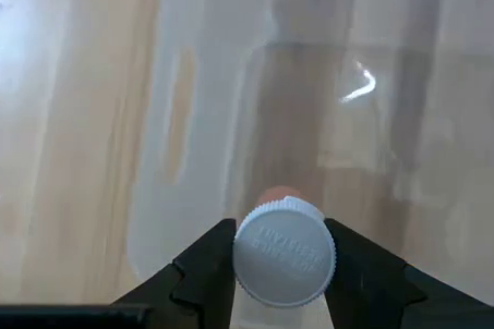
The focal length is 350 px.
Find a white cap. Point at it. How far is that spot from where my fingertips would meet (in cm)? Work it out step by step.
Where the fingertips would meet: at (282, 236), depth: about 11.0 cm
White cap: at (281, 255), depth: about 8.7 cm
Ahead = object depth - fingertip depth = 8.7 - 11.0 = -2.3 cm
Right of the fingertips: about -0.2 cm
Down from the fingertips: about 0.1 cm
Straight-line distance = sqrt(ahead^2 + right^2 + down^2) = sqrt((-2.3)^2 + (-0.2)^2 + 0.1^2) = 2.3 cm
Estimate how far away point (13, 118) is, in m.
0.242
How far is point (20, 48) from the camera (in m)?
0.245
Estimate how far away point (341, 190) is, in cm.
19.6
